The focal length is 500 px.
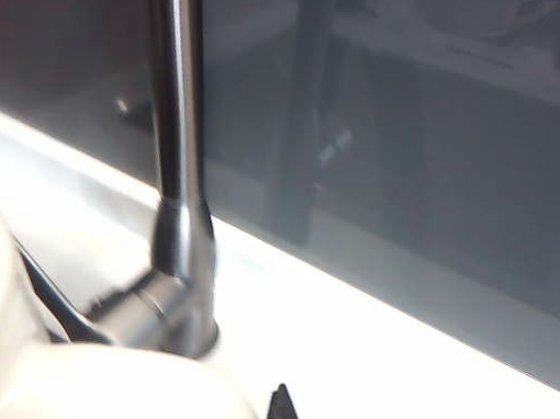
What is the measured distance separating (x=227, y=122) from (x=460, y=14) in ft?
0.532

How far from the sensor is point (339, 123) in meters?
0.287

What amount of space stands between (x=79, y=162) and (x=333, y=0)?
0.284 m

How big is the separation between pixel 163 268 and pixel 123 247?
5.95 inches

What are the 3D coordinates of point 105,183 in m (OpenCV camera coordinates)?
(-0.146, -0.022, 0.427)

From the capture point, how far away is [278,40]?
27.7 cm

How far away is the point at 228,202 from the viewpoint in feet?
1.241

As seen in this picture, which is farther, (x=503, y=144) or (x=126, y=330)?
(x=126, y=330)

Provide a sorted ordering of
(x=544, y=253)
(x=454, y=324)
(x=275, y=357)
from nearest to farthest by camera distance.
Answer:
(x=544, y=253)
(x=454, y=324)
(x=275, y=357)

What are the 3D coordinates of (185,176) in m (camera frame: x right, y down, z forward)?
(-0.050, -0.017, 0.263)

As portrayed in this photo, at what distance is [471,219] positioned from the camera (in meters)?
0.279

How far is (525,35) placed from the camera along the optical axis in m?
0.215

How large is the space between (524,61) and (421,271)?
0.146 m

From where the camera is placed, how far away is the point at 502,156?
0.822 feet

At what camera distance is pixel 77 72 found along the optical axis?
383mm

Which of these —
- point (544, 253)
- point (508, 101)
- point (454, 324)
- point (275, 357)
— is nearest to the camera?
point (508, 101)

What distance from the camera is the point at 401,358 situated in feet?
1.132

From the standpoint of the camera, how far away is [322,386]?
354 millimetres

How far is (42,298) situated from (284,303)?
0.173 metres

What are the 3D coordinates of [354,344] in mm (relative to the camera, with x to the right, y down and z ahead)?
(54, 100, 364)

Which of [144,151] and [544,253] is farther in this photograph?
[144,151]

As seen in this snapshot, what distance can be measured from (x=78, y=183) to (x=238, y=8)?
0.245m

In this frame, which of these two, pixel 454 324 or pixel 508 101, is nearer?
pixel 508 101
